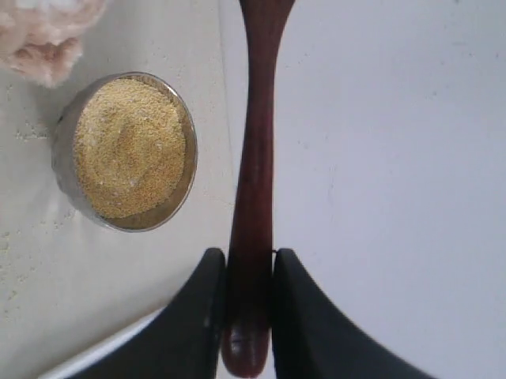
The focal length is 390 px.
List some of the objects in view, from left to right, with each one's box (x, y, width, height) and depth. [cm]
pink fluffy cloth: [0, 0, 109, 88], 21.4 cm
metal bowl: [51, 72, 147, 160], 29.0 cm
yellow grain: [74, 79, 112, 139], 35.9 cm

